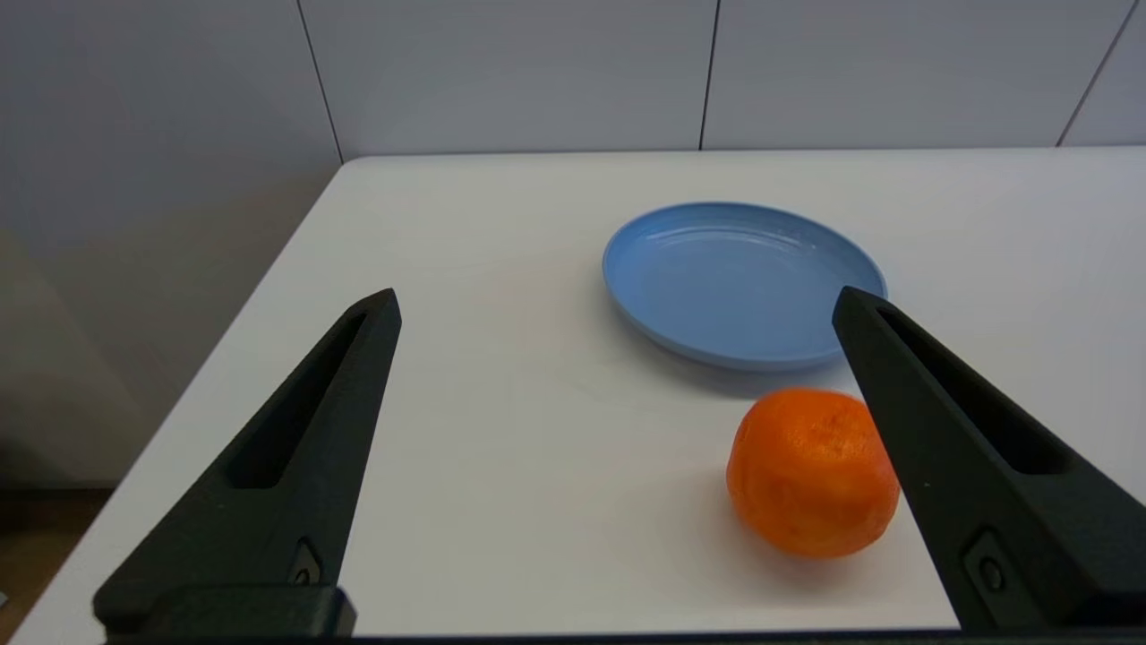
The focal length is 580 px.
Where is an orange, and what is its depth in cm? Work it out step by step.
Pixel: (813, 486)
Edge pixels: (774, 393), (842, 555)
Apparent size = √((842 − 774)² + (555 − 393)²) = 176 px
Physical size ≈ 7.6 cm
Distance = focal length × physical size / apparent size = 580 × 7.6 / 176 = 25.0 cm
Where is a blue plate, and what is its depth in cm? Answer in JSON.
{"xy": [730, 274], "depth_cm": 45.0}
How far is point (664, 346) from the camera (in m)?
0.376
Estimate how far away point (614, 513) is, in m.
0.299
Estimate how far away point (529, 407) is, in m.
0.356
